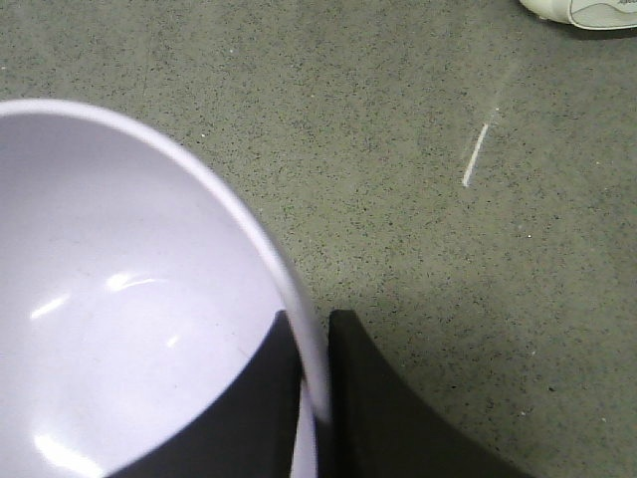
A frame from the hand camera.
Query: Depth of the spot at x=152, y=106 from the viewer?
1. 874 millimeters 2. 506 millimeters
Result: 2
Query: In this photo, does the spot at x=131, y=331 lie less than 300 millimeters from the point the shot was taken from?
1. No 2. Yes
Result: 2
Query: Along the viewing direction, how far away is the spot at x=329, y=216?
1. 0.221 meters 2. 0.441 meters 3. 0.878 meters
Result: 2
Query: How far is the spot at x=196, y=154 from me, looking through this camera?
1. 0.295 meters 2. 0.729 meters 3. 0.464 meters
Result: 3
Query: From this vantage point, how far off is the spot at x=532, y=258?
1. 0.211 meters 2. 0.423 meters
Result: 2
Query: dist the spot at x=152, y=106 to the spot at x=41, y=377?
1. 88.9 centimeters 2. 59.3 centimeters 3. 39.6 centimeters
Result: 3
